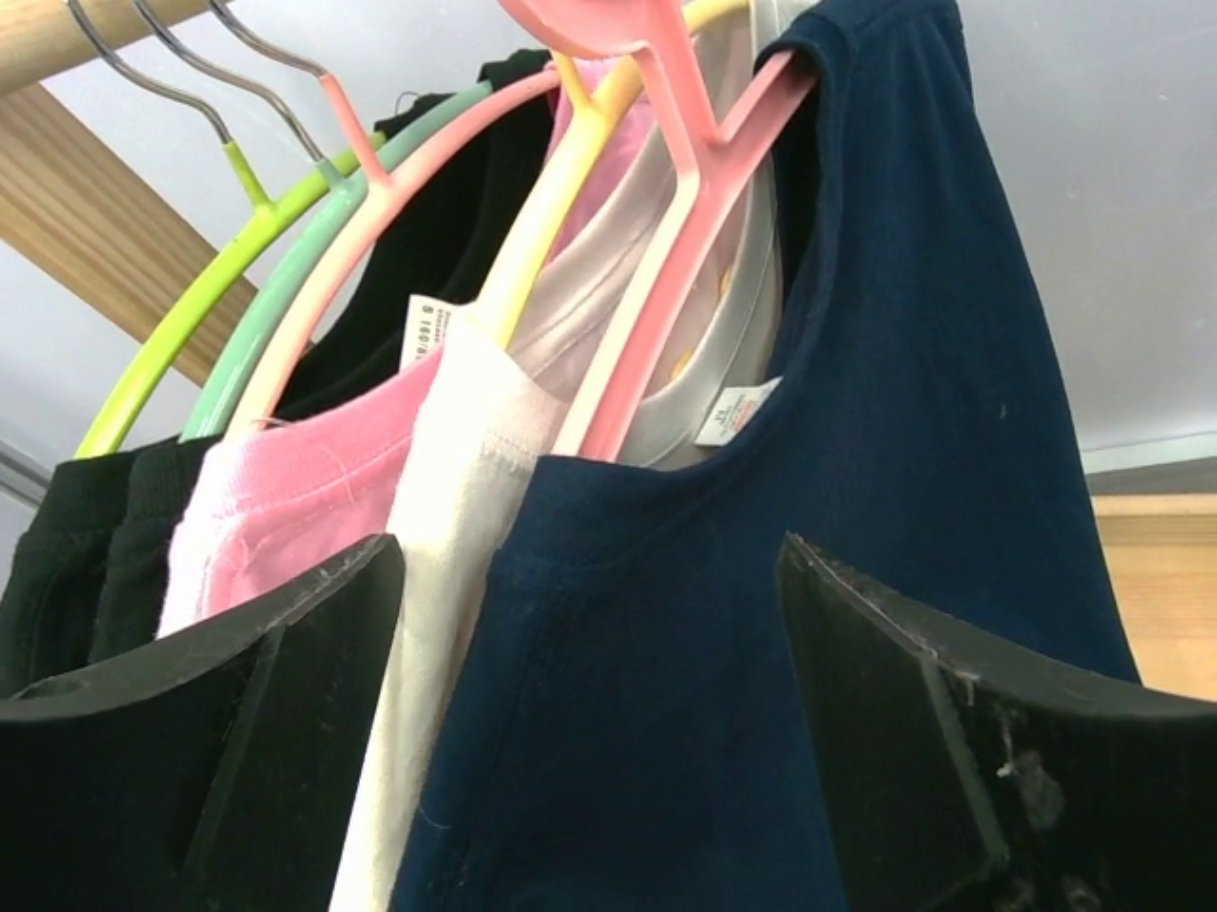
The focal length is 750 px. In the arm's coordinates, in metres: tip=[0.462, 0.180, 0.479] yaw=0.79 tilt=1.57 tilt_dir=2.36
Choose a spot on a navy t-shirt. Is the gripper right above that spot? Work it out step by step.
Navy t-shirt: at (622, 764)
Where the gripper would land: (618, 596)
Error right in the picture ~ -0.012 m
Error up in the picture ~ -0.025 m
Picture right, in the arm's axes = (cos(yaw), sin(yaw)) = (cos(0.79), sin(0.79)) = (0.704, 0.710)
Picture up, in the arm's axes = (-sin(yaw), cos(yaw)) = (-0.710, 0.704)
Move = error right * picture right + error up * picture up = -0.012 * (0.704, 0.710) + (-0.025) * (-0.710, 0.704) = (0.009, -0.026) m
Target = tip + move = (0.462, 0.180) + (0.009, -0.026) = (0.471, 0.154) m
Distance to move = sqrt(0.009**2 + (-0.026)**2) = 0.028 m
Lined up (within 0.02 m)? 0.028 >= 0.02, so no
